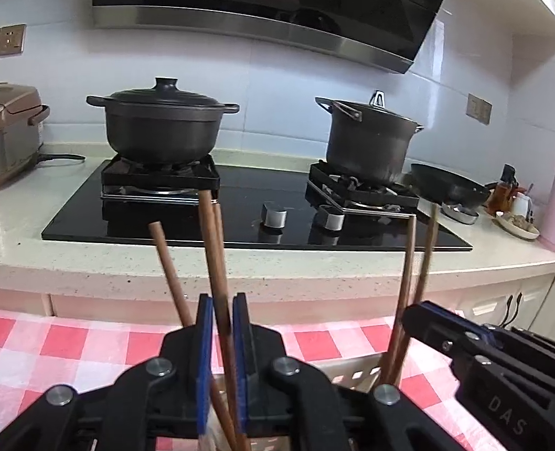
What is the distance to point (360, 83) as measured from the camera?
0.954 metres

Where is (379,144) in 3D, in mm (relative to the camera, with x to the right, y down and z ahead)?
(218, -168, 646)

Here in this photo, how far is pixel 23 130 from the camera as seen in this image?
517mm

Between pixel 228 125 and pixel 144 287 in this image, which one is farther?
pixel 228 125

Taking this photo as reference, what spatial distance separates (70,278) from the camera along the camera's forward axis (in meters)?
0.322

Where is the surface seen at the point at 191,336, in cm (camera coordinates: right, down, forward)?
(-2.6, 3.5, 9.3)

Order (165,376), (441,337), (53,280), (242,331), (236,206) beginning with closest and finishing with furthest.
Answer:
(165,376) → (242,331) → (441,337) → (53,280) → (236,206)

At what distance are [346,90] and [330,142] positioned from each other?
1.112 ft

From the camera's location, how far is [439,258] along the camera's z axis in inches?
21.68

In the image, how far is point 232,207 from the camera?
0.585 m

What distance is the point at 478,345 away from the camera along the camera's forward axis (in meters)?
0.118

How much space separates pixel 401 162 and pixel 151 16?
2.248 feet

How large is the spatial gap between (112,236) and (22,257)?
131 mm

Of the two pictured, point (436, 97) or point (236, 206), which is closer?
point (236, 206)

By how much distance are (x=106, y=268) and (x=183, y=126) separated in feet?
0.936

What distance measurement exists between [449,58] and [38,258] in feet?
4.488

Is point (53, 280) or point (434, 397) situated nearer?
point (53, 280)

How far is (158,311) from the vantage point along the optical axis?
387 mm

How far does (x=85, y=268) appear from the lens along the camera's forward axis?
1.085ft

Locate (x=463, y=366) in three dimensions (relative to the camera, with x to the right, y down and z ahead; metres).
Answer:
(0.080, 0.057, 0.109)

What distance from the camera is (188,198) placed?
1.824 ft

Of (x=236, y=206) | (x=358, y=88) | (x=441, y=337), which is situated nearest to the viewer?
(x=441, y=337)

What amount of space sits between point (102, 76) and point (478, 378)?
37.65 inches
